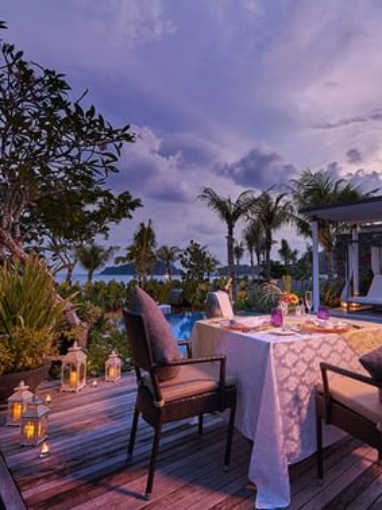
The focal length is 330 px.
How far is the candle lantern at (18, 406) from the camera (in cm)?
257.6
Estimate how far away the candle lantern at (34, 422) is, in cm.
231.6
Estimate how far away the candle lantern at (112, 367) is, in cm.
369.3
